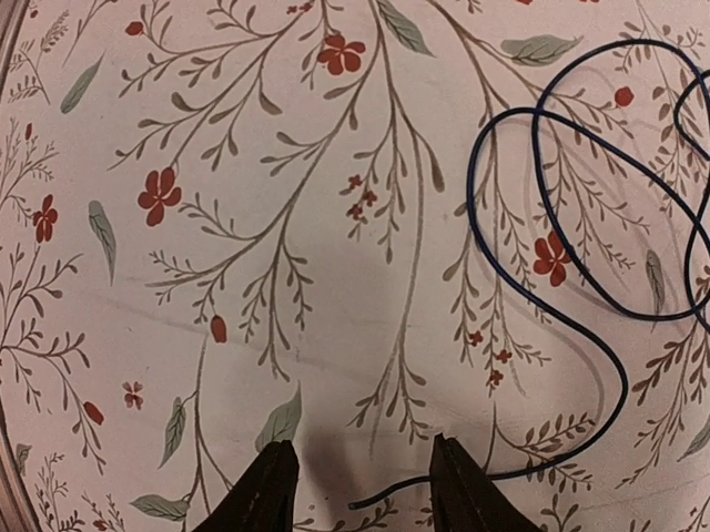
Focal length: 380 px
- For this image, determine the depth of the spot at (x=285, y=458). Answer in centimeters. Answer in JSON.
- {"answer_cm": 9.3}
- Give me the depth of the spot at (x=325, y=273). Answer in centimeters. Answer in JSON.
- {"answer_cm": 10.4}
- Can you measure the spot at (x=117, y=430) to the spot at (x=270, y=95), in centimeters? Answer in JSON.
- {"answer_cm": 13.0}
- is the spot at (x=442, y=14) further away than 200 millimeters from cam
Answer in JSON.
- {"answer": false}
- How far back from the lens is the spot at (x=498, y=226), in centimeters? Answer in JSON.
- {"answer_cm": 9.9}
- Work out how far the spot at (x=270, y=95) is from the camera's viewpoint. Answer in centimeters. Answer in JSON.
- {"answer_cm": 10.8}
